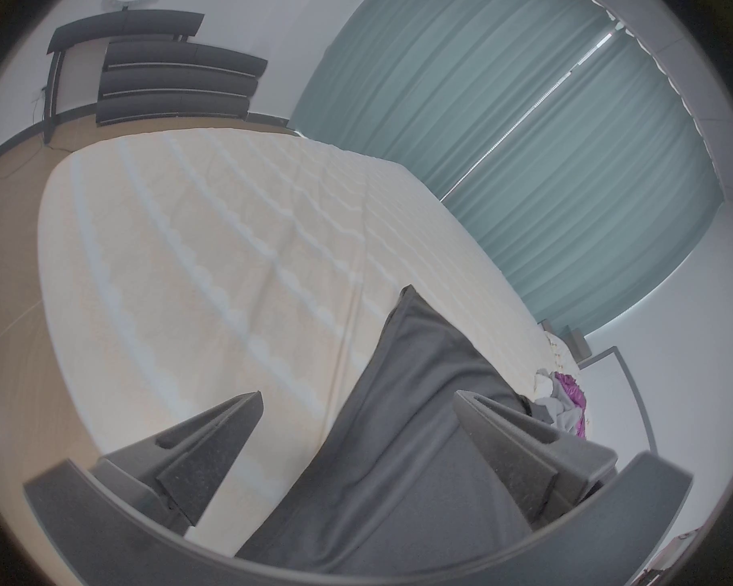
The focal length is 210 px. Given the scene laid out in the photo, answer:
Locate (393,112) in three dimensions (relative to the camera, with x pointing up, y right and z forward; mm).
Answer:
(1431, 226, 1328)

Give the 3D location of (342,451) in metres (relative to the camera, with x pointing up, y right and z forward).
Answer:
(-0.136, -0.019, 0.151)

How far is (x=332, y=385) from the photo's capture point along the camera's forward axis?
18.6 cm

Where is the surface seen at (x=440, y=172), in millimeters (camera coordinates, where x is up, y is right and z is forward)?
(907, 561, 1402)

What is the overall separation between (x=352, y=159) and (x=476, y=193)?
114.0 centimetres

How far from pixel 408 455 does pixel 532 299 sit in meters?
1.85

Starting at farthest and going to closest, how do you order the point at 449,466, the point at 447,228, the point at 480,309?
the point at 447,228, the point at 480,309, the point at 449,466

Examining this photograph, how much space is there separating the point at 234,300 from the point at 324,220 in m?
0.20

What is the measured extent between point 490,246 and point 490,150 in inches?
27.85

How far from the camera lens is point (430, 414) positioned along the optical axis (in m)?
0.23

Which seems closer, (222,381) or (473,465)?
(222,381)

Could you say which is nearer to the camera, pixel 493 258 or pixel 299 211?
pixel 299 211

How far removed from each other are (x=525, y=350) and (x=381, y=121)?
1839mm

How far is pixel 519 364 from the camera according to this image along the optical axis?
0.53 metres

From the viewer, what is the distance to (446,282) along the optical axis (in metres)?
0.48

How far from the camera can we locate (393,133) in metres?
1.42

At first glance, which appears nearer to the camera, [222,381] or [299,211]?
[222,381]

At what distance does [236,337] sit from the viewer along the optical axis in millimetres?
154

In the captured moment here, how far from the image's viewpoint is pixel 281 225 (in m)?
0.26

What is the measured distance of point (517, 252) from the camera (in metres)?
1.36

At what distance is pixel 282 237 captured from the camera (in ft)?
0.81

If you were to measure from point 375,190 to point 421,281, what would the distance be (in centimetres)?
32.5

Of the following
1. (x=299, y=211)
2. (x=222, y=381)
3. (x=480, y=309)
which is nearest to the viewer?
(x=222, y=381)
